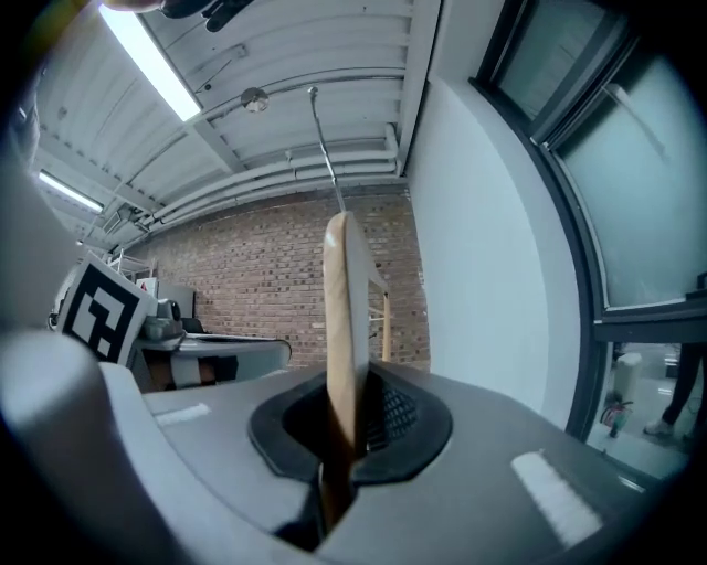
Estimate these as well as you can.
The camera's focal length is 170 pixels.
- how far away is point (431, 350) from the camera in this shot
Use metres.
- 1.32 metres.
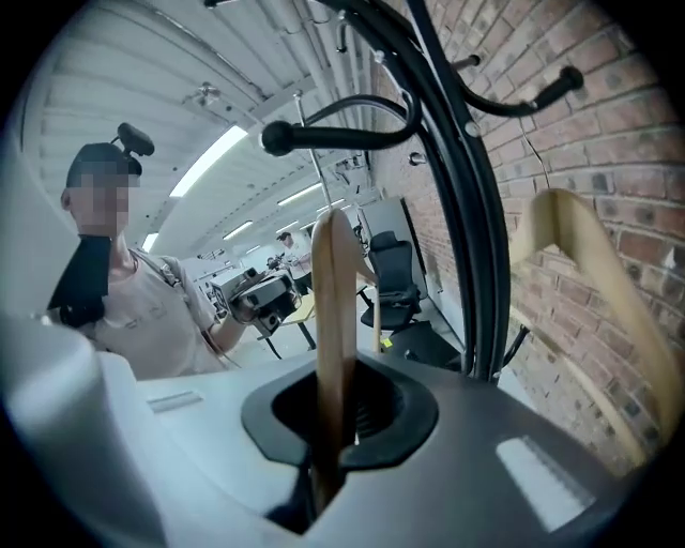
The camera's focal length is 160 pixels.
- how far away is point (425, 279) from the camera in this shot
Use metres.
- 2.16 metres.
